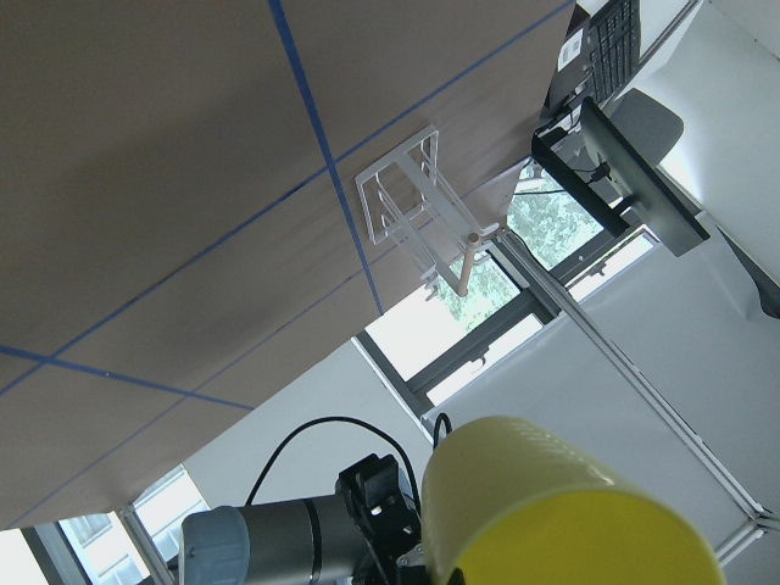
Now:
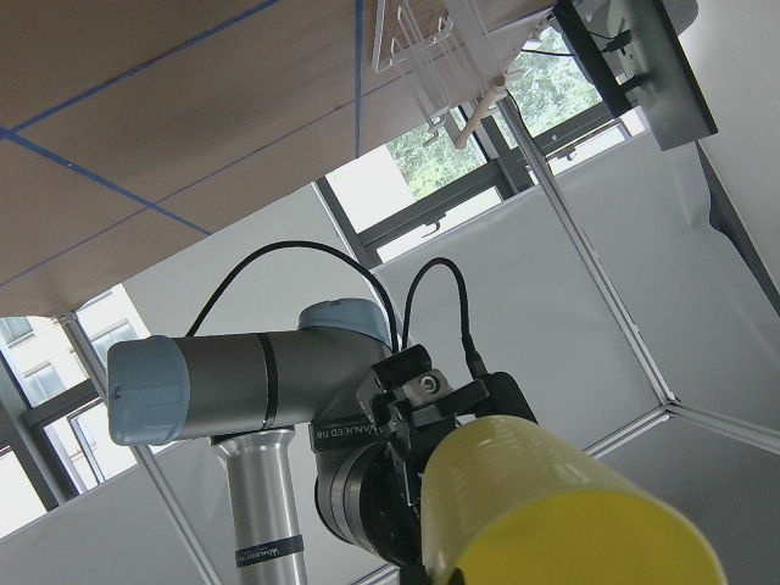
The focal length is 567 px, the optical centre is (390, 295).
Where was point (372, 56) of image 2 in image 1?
[367, 232]
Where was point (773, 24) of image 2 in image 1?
[763, 120]
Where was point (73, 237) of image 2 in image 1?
[121, 435]
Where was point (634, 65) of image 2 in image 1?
[621, 188]
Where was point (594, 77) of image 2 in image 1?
[585, 206]
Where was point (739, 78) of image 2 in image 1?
[747, 172]
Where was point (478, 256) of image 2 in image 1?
[529, 385]
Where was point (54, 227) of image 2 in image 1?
[101, 430]
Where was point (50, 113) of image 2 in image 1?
[84, 336]
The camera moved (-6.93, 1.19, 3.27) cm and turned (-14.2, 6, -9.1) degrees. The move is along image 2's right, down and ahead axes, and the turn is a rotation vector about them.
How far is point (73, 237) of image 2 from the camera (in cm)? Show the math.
In image 1: (121, 435)
Lens distortion: small
With the camera's turn undone = (121, 435) rotated by (14.2, -6, 9.1) degrees = (42, 246)
Disparity in x = 42 - 73 = -31 px
Pixels from centre = 42 - 390 = -348 px
Depth = (focal length · move right - pixels from centre · move ahead) / disparity = (567 · (-6.93) - (-348) · 3.27) / (-31) = (-3929.31 - (-1137.96)) / (-31) = -2791.35 / (-31) = 90.0 cm
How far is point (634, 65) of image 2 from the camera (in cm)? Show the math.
In image 1: (621, 188)
Lens distortion: small
With the camera's turn undone = (621, 188) rotated by (14.2, -6, 9.1) degrees = (594, 76)
Disparity in x = 594 - 634 = -40 px
Pixels from centre = 594 - 390 = 204 px
Depth = (focal length · move right - pixels from centre · move ahead) / disparity = (567 · (-6.93) - 204 · 3.27) / (-40) = (-3929.31 - 667.08) / (-40) = -4596.39 / (-40) = 114.9 cm
